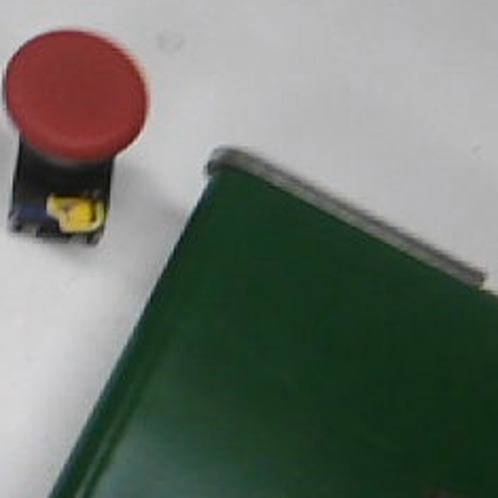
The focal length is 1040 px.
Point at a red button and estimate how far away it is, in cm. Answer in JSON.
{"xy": [75, 87], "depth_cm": 27.3}
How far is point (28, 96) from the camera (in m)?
0.270
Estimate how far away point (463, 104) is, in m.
0.381
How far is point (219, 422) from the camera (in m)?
0.266
